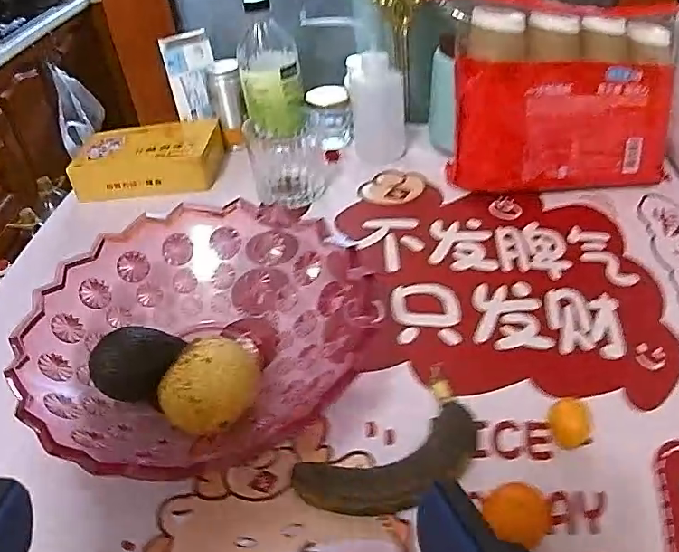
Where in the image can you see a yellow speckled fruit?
[210, 385]

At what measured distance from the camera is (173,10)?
2.189 ft

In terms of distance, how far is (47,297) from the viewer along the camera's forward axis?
1.362 feet

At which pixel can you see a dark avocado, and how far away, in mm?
(127, 362), 368 mm

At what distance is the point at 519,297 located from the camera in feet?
1.564

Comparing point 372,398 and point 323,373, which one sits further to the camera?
point 372,398

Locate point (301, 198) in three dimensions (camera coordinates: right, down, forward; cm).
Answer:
(-4.0, -8.4, 60.0)

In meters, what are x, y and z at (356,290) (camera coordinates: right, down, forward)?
(0.012, 0.011, 0.397)

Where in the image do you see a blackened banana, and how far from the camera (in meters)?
[380, 490], 0.319 meters

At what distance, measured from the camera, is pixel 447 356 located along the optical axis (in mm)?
432

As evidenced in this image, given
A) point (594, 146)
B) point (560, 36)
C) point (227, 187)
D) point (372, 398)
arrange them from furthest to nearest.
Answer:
1. point (227, 187)
2. point (594, 146)
3. point (560, 36)
4. point (372, 398)

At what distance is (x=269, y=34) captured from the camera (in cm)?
60.4

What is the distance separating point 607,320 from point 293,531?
0.322 meters

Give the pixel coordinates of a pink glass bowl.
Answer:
[222, 271]

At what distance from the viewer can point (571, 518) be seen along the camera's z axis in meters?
0.322

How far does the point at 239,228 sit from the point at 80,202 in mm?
293

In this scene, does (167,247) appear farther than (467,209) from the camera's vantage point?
No

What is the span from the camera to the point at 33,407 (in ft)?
1.070

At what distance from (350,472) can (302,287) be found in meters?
0.167

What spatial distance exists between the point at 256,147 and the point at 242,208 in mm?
133

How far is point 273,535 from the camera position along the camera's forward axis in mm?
324
